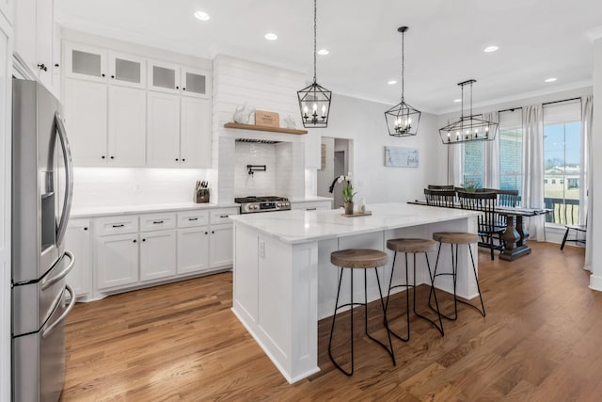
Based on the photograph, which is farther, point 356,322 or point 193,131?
point 193,131

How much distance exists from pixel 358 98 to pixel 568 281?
14.8 feet

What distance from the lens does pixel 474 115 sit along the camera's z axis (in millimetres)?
6633

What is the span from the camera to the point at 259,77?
4.41 meters

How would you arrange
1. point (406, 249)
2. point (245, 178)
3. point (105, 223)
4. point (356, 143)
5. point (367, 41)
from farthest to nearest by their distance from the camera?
point (356, 143) → point (245, 178) → point (367, 41) → point (105, 223) → point (406, 249)

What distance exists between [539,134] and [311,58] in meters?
4.81

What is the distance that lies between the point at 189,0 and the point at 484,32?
3349 millimetres

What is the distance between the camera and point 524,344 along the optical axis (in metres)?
2.32

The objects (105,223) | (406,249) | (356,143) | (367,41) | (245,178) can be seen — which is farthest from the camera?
(356,143)

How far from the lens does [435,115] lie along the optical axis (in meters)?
7.69

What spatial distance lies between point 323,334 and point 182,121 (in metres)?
3.16

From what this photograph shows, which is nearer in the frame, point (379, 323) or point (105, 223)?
point (379, 323)

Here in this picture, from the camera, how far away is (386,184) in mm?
6812

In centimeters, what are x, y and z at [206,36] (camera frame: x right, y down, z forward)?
(-115, -201, 369)

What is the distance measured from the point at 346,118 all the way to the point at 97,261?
479cm

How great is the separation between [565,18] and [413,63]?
175cm

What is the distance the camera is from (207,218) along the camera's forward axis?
3865 millimetres

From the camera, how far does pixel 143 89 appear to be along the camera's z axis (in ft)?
12.2

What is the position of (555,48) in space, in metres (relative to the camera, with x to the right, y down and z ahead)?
(3.40, -2.03, 4.04)

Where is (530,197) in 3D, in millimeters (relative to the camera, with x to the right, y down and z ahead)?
(4559, -75, 5992)

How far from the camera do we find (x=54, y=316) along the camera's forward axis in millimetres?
1576

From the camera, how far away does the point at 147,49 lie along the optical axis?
147 inches

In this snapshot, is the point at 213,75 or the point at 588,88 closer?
the point at 213,75
